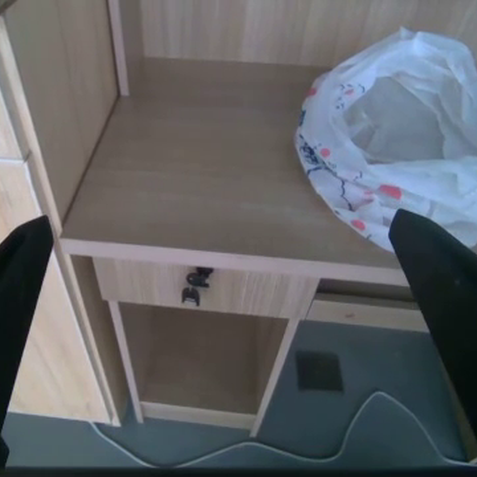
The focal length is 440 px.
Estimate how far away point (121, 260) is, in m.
0.525
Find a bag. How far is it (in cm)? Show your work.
Position in the image: (418, 133)
Edges: (353, 56), (475, 244)
Size in the image = sqrt((475 - 353)^2 + (244 - 56)^2) = 224 px
Real size ≈ 28.5 cm
Depth = focal length * real size / size in the image = 440 * 28.5 / 224 = 56.0 cm
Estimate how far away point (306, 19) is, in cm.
68.5
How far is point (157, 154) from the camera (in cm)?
59.4
